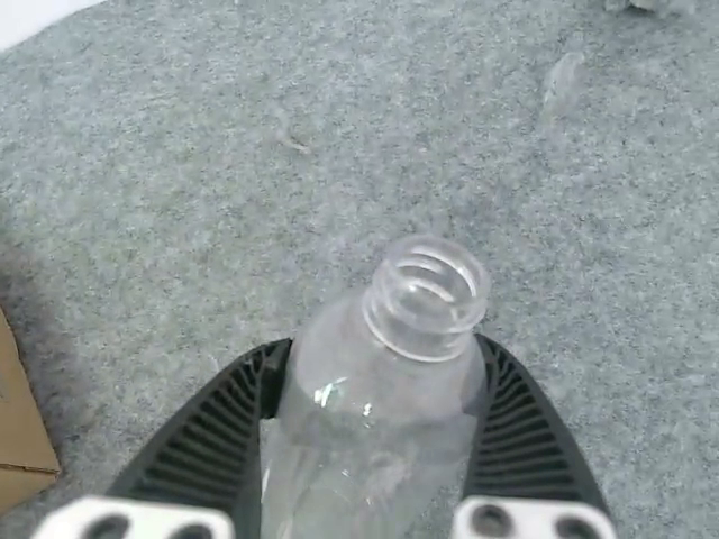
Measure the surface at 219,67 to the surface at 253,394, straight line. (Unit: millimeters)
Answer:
309 millimeters
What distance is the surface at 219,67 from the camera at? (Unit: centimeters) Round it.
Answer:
36 centimeters
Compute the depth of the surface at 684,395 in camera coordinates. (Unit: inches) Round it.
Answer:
9 inches
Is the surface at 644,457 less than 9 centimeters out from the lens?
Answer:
nope
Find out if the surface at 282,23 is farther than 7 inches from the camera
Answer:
yep
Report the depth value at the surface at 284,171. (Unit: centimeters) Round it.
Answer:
31 centimeters
